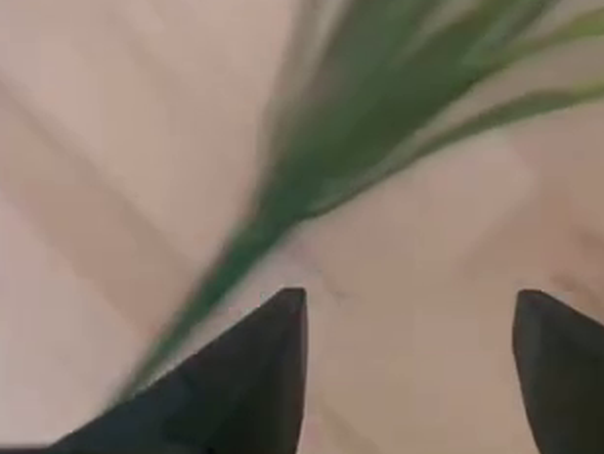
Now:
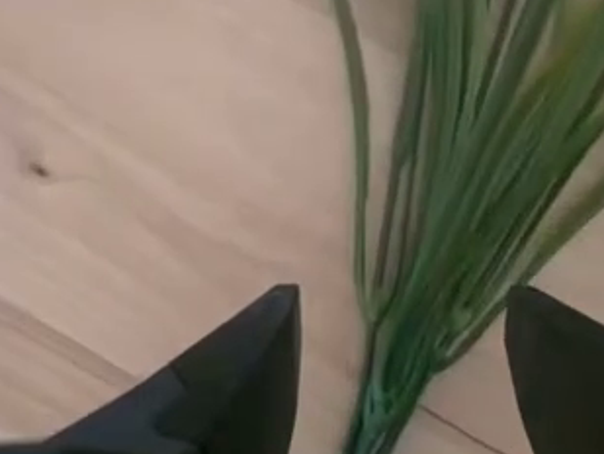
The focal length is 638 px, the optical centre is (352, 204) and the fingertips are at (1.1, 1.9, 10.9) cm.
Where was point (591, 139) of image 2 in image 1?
[480, 81]
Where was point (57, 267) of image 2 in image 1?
[38, 51]
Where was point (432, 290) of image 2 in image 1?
[317, 157]
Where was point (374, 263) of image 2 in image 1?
[282, 120]
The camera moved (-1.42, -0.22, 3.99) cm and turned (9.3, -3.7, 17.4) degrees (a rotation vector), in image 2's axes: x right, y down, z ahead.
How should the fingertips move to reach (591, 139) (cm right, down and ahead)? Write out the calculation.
Same point in image 1: (480, 81)
Lens distortion: small
Without the rotation = (480, 81) rotated by (-9.3, 3.7, -17.4) degrees = (493, 145)
Disparity in x = 493 - 591 = -98 px
Pixels from centre = 493 - 352 = 141 px
Depth = (focal length · move right - pixels from centre · move ahead) / disparity = (638 · (-1.42) - 141 · 3.99) / (-98) = (-905.96 - 562.59) / (-98) = -1468.55 / (-98) = 15.0 cm
Right of the camera = (x - centre x) · depth / focal length = (591 - 352) · 15.0 / 638 = 5.6 cm
Down from the camera = (y - centre y) · depth / focal length = (139 - 204) · 15.0 / 638 = -1.5 cm
From the fingertips = (right, down, depth) - fingertips = (5.6, -1.5, 15.0) - (1.1, 1.9, 10.9) = (4.5, -3.4, 4.1) cm
Between the fingers? no
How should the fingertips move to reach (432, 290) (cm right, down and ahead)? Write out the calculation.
Same point in image 1: (317, 157)
Lens distortion: small
Without the rotation = (317, 157) rotated by (-9.3, 3.7, -17.4) degrees = (361, 266)
Disparity in x = 361 - 432 = -71 px
Pixels from centre = 361 - 352 = 9 px
Depth = (focal length · move right - pixels from centre · move ahead) / disparity = (638 · (-1.42) - 9 · 3.99) / (-71) = (-905.96 - 35.91) / (-71) = -941.87 / (-71) = 13.3 cm
Right of the camera = (x - centre x) · depth / focal length = (432 - 352) · 13.3 / 638 = 1.7 cm
Down from the camera = (y - centre y) · depth / focal length = (290 - 204) · 13.3 / 638 = 1.8 cm
From the fingertips = (right, down, depth) - fingertips = (1.7, 1.8, 13.3) - (1.1, 1.9, 10.9) = (0.6, -0.1, 2.4) cm
Between the fingers? no
